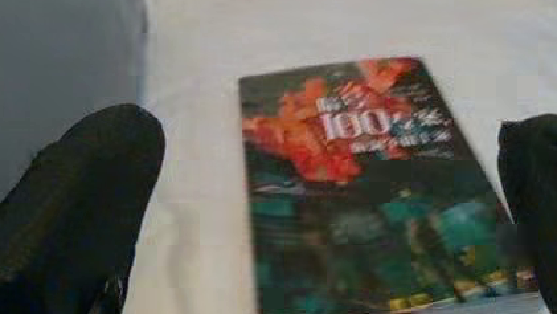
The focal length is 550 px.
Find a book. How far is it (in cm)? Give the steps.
Location: (371, 191)
Opposite edges: (251, 206), (491, 186)
Size in the image = √((491 - 251)² + (206 - 186)²) = 241 px
Actual size ≈ 14.1 cm
Distance = focal length · actual size / size in the image = 550 · 14.1 / 241 = 32.2 cm
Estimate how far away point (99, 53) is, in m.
0.307
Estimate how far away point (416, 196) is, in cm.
31.7
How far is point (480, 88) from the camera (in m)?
0.425
